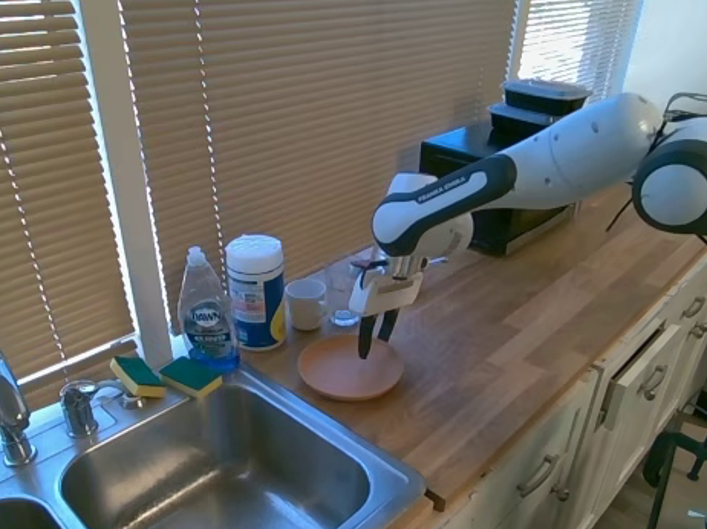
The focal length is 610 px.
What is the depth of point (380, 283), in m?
1.076
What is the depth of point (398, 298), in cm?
115.5
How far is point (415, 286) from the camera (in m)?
1.196
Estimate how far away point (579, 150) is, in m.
0.775
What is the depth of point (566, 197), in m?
0.829
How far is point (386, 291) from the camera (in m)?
1.107
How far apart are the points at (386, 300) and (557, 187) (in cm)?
38.4
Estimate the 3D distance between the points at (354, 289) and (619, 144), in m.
0.470
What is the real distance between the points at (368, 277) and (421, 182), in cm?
18.4
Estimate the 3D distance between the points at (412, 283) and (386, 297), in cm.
9.9
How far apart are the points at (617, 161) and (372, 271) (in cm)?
42.7
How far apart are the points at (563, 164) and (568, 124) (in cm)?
5.1
